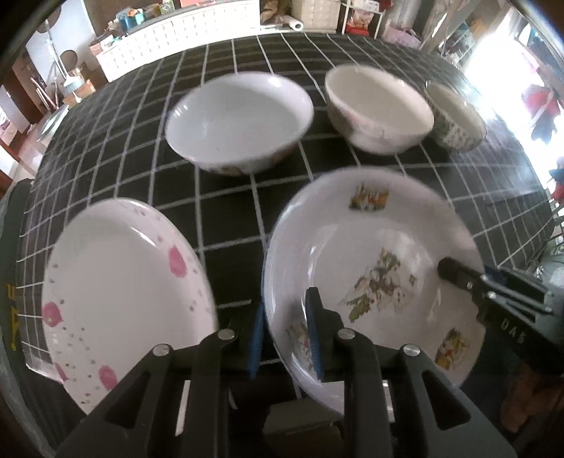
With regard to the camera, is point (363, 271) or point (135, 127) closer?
point (363, 271)

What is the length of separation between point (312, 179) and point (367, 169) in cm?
5.3

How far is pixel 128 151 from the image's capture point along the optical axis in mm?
198

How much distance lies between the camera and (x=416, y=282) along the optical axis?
155 mm

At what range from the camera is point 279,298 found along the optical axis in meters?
0.124

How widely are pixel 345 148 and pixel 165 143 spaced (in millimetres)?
198

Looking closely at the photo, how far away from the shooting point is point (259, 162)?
0.489 feet

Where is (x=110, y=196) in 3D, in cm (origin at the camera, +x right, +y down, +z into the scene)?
(-19.4, -4.3, 17.8)

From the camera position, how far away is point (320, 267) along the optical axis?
147mm

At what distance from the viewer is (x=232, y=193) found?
18.2 centimetres

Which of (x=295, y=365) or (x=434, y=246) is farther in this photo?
(x=434, y=246)

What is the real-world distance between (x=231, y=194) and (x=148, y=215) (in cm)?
7.4

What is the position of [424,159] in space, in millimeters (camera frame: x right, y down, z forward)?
(166, -92, 208)

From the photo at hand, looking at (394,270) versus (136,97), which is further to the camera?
(136,97)

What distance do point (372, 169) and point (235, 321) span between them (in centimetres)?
14.1

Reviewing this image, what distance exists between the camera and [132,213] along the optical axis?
134 millimetres

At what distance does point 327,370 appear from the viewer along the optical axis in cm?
6.4
